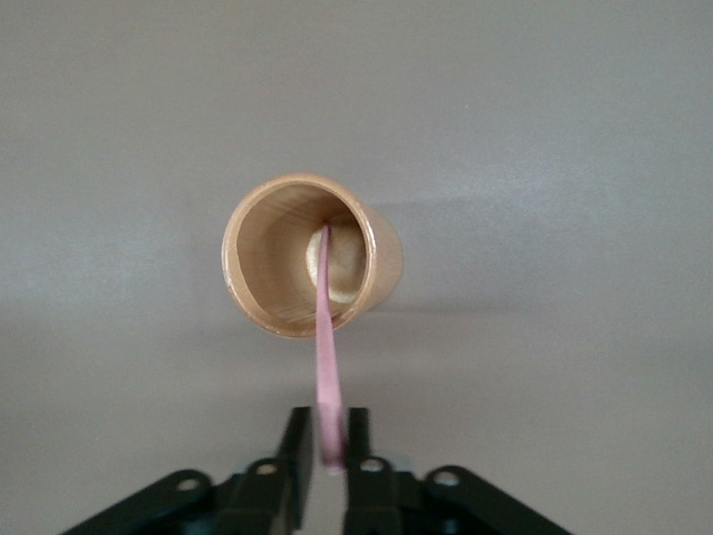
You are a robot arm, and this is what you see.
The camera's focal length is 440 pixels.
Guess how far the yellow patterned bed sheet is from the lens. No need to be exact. I can't find the yellow patterned bed sheet in this picture.
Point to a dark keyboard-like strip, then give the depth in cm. I can't find the dark keyboard-like strip in this picture.
